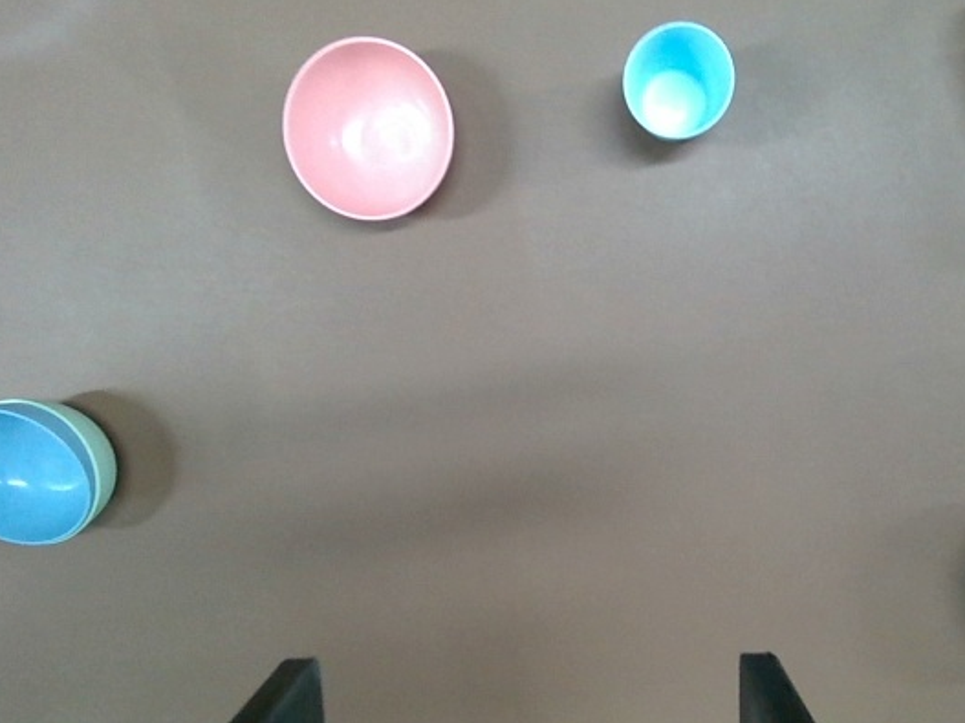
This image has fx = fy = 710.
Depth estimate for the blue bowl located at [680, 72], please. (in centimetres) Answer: approx. 56.0 cm
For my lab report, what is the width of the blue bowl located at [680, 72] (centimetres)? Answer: approx. 8.2 cm
